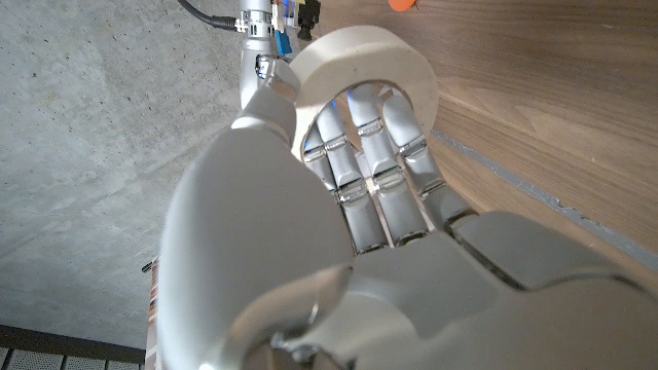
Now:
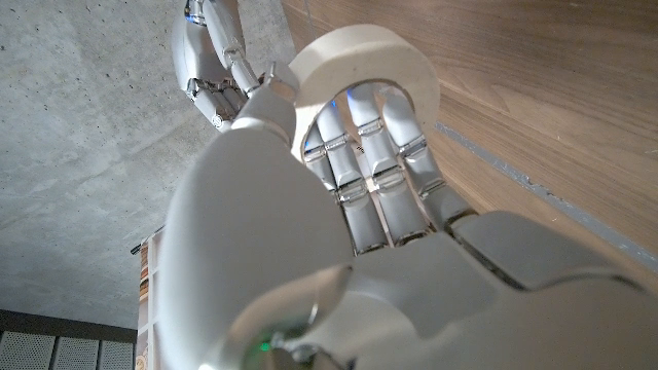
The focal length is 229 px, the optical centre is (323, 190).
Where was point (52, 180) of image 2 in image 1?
[71, 198]
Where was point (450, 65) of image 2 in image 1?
[470, 85]
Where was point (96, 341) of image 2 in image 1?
[102, 361]
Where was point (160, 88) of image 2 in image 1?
[177, 110]
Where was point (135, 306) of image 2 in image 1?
[143, 325]
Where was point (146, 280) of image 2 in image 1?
[156, 299]
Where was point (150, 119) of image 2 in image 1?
[166, 139]
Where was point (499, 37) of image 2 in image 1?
[523, 58]
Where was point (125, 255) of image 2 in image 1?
[136, 273]
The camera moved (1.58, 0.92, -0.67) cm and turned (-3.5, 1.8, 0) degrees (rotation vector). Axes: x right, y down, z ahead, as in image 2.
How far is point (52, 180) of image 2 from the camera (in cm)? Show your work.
Same point in image 1: (71, 198)
Lens distortion: small
Without the rotation = (71, 198) rotated by (3.5, -1.8, 0) degrees = (55, 184)
Disparity in y = 184 - 180 = 4 px, too small to triangulate
Estimated depth ≈ 78.3 cm
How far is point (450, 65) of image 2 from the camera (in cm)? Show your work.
Same point in image 1: (470, 85)
Lens distortion: small, but non-square pixels can throw off triangulation
Estimated depth ≈ 33.5 cm
